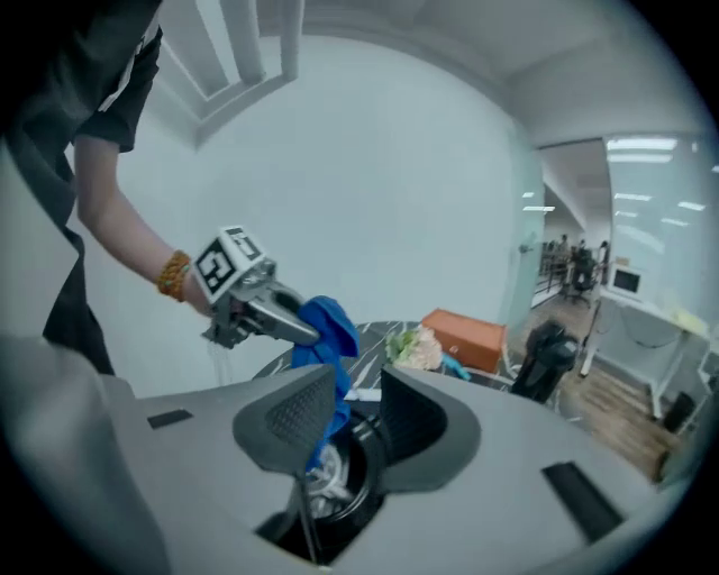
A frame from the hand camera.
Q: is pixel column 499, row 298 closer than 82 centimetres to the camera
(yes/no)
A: No.
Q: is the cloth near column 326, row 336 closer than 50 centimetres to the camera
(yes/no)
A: Yes.
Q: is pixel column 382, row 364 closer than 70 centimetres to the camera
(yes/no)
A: Yes.
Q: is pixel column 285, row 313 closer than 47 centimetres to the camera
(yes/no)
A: Yes.
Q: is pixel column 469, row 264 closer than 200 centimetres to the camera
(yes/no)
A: Yes.
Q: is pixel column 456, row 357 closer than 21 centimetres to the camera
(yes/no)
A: No.
